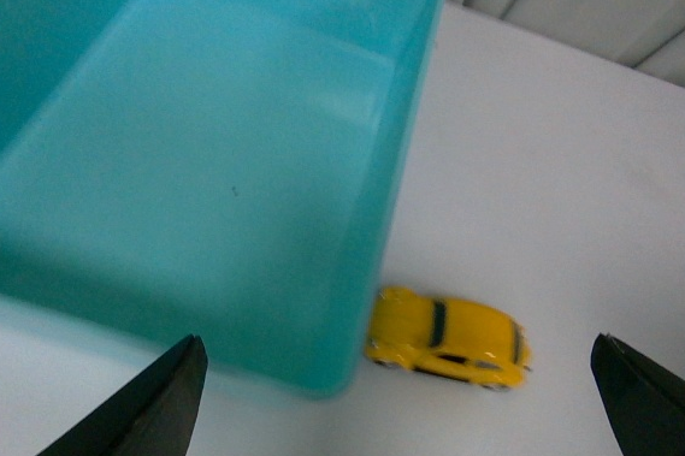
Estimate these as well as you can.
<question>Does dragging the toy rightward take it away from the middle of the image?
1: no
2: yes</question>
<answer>2: yes</answer>
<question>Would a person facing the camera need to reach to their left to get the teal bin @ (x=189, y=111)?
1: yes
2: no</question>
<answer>2: no</answer>
